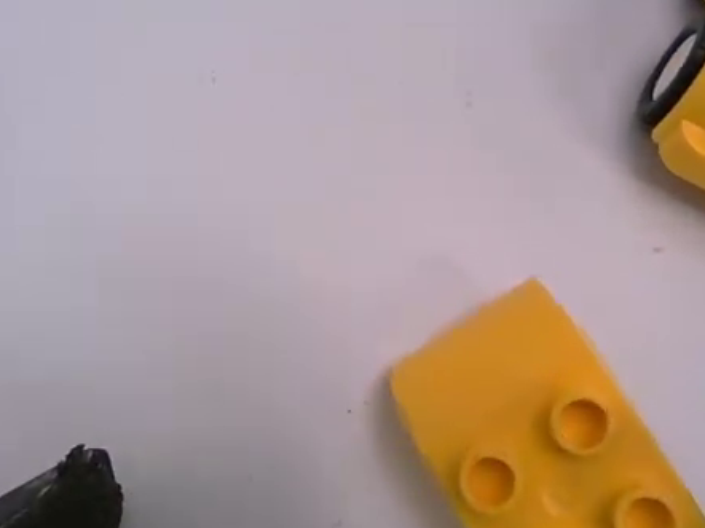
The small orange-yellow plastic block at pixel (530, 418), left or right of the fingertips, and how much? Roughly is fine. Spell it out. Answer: right: two centimetres
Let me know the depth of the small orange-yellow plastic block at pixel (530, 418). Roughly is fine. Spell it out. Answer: ten centimetres
